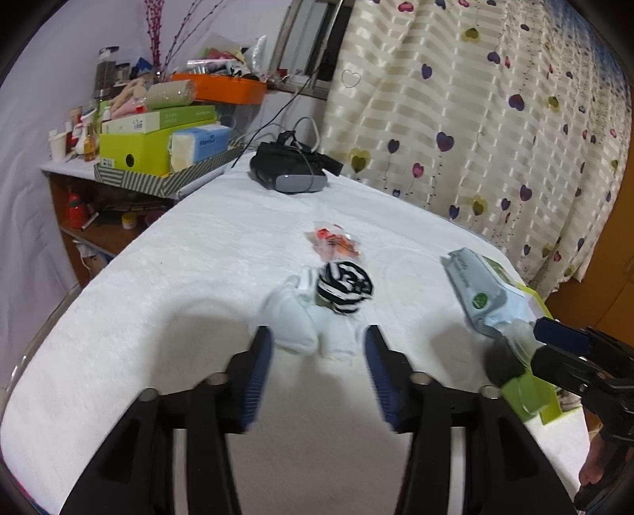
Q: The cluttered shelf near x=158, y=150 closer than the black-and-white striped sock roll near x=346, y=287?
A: no
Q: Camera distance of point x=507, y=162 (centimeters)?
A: 58.3 centimeters
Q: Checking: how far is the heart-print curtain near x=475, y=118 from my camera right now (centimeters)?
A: 51.4 centimeters
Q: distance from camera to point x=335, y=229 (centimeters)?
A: 30.8 centimeters
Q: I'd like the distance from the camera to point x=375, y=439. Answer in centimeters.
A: 14.5 centimeters
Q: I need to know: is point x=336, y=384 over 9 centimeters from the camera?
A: yes
